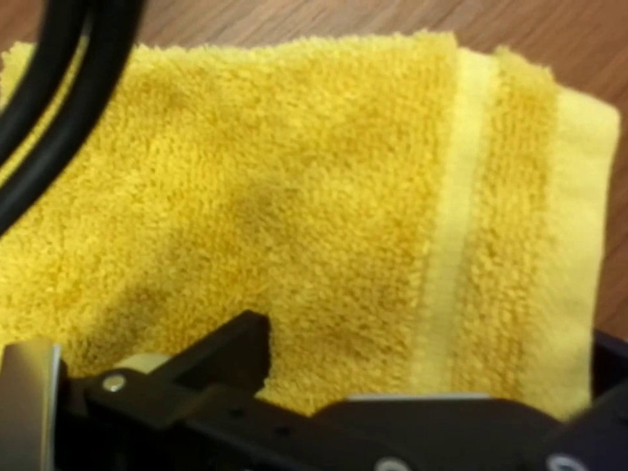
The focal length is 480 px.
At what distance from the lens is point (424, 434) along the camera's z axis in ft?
0.29

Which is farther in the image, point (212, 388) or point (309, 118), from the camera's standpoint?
point (309, 118)

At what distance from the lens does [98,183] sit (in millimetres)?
144

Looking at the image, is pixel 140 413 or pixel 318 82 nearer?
pixel 140 413

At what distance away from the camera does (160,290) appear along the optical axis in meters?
0.14

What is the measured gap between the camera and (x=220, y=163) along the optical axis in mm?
144

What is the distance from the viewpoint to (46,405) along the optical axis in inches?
3.34

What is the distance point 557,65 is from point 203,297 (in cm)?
13.3

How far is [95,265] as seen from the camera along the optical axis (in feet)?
0.47

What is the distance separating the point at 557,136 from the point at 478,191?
1.07 inches

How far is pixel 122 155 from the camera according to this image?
0.475 ft

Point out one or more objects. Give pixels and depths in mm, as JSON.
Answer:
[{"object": "towel", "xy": [288, 164], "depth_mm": 140}]

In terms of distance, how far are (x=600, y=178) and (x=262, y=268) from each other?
9.7cm

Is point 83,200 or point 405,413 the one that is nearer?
point 405,413

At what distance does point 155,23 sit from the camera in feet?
0.52

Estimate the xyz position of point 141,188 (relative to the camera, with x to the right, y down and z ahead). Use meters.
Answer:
(-0.053, -0.014, 0.144)

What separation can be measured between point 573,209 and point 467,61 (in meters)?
0.05

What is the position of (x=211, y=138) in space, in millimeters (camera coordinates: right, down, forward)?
(-31, -30, 145)
